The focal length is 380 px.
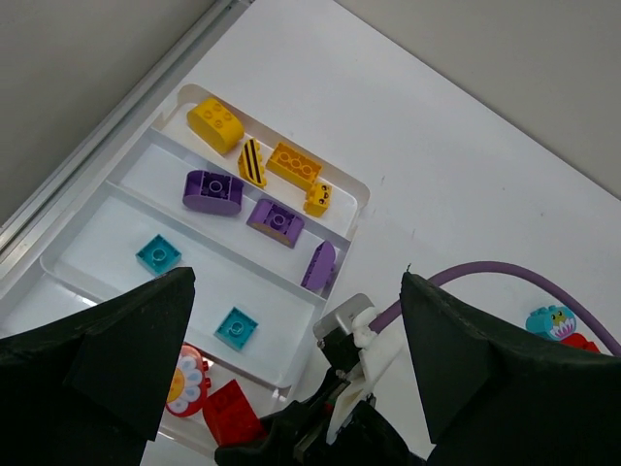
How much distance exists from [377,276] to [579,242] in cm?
40.2

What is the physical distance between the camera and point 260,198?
0.448 m

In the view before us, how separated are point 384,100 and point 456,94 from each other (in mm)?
156

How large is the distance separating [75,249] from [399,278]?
0.372m

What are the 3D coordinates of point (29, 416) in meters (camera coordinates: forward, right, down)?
(0.064, -0.048, 0.031)

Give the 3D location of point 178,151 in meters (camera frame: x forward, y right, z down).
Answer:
(0.436, -0.152, -0.097)

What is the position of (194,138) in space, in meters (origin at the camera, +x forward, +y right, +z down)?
(0.462, -0.141, -0.119)

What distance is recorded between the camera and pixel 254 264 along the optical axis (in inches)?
16.32

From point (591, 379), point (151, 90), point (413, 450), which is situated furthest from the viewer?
point (151, 90)

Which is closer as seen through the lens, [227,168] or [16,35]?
[16,35]

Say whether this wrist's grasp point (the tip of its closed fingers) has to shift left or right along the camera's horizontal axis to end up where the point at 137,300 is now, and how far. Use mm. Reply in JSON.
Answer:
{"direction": "left", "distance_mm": 42}

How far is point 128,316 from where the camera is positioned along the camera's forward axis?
0.097 m

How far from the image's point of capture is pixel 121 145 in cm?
44.9

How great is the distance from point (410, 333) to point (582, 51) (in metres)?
0.620

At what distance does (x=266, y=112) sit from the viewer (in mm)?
514

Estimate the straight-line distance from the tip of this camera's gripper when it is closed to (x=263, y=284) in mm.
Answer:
287

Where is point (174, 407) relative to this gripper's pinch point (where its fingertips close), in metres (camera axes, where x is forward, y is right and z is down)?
(0.186, -0.115, 0.135)

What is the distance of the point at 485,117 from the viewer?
2.185 feet

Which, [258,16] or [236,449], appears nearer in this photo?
[236,449]

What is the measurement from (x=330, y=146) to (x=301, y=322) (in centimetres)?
24.7

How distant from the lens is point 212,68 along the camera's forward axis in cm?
50.8

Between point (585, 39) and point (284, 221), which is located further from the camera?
point (585, 39)

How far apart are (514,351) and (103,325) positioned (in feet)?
0.288

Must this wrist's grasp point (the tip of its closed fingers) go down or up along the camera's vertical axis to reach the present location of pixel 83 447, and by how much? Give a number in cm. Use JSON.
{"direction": "down", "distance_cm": 2.8}

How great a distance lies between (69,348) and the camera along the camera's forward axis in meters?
0.074

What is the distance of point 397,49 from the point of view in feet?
2.128

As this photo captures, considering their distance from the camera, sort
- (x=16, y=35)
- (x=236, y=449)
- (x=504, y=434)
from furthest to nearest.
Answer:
(x=16, y=35) > (x=236, y=449) > (x=504, y=434)
